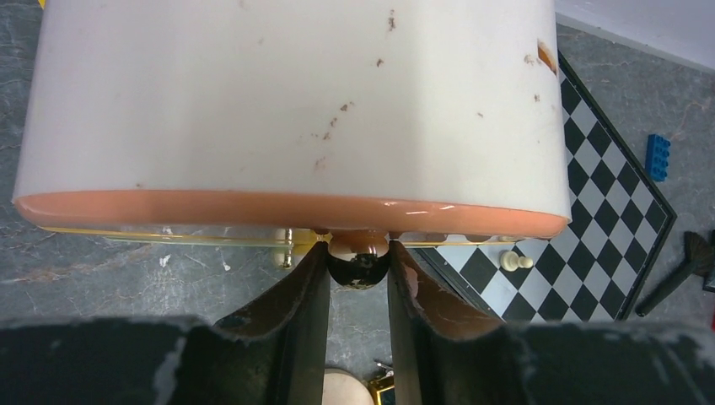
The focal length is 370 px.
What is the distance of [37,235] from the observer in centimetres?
26.1

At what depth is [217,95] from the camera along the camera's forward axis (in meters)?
0.085

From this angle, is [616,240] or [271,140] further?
[616,240]

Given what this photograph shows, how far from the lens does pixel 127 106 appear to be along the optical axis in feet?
0.277

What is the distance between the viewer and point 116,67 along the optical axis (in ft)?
0.285

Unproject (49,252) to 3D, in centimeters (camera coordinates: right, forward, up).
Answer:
(-22.9, 26.3, -3.6)

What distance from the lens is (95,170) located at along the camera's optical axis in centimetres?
8.4

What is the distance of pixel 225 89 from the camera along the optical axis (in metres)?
0.086

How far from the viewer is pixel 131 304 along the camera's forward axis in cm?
27.9

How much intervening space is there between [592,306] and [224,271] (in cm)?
41.4

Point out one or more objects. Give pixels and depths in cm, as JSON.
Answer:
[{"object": "cream round case", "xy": [287, 101], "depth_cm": 8.8}, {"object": "dark round knob", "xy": [358, 263], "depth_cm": 12.9}]

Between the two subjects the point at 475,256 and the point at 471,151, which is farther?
the point at 475,256

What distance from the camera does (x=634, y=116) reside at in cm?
52.3

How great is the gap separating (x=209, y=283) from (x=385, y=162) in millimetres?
259

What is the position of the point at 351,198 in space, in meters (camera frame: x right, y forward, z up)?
(-0.003, 0.089, 0.001)

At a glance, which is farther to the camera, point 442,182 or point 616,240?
point 616,240

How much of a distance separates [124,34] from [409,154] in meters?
0.076

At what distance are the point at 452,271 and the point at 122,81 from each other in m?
0.327
